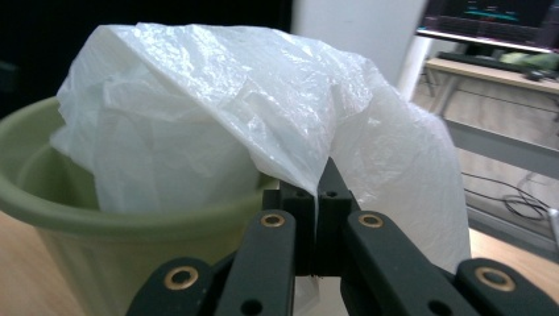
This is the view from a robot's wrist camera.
The distance from the camera to the spot at x=112, y=152 minus the distance to the spot at x=273, y=220 comes out to six centimetres.
The distance from the camera to the spot at x=63, y=44 minus the distance to the spot at x=132, y=183 comes out to eighty-four centimetres.
The distance from the camera to the spot at x=207, y=19 minus the distance to the spot at x=88, y=71 comes out to one hundred twenty-two centimetres.
The range from the camera to the spot at x=514, y=142 is one hundred fifty-two centimetres.
distance from the spot at x=273, y=220 to the spot at x=132, y=183 is roughly ten centimetres
